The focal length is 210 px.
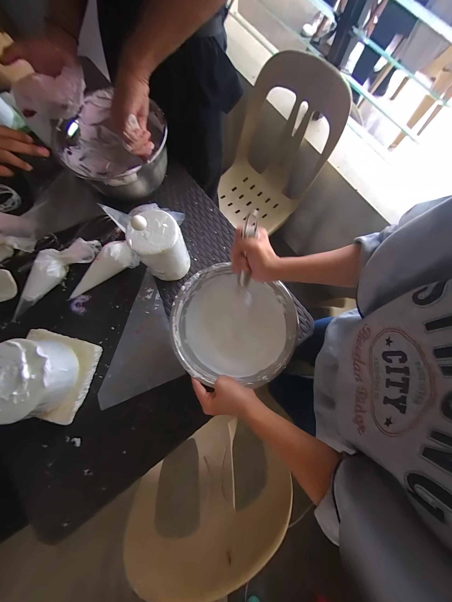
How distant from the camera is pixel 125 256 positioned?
0.51 meters

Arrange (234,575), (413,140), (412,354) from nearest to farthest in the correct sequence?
(412,354)
(234,575)
(413,140)

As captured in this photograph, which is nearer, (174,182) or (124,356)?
(124,356)

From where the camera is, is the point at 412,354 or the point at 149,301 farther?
the point at 149,301

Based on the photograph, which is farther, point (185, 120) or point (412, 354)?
point (185, 120)

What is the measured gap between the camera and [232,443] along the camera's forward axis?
67.9 cm

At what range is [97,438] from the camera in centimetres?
44.5

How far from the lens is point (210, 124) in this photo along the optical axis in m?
0.54

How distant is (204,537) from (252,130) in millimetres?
1489

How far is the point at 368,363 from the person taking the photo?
0.850ft

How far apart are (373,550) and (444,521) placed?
0.06 m

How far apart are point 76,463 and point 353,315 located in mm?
661

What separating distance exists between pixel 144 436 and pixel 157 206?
0.54 metres

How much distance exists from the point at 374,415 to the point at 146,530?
0.55 metres

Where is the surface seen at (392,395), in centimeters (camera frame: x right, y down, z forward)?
(17.6, 10.0, 21.7)

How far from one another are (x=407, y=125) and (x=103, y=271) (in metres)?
2.53

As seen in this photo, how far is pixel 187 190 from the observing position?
59.3 centimetres

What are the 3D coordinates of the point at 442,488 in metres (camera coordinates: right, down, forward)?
(0.155, 0.135, 0.148)

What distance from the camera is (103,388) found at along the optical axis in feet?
1.52

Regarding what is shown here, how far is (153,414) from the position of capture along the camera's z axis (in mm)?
458

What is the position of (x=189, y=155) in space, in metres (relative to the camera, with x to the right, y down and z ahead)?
(-0.107, -0.424, 0.602)

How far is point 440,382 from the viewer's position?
178 millimetres

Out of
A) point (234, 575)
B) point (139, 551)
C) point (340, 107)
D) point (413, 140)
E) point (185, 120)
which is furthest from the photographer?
point (413, 140)
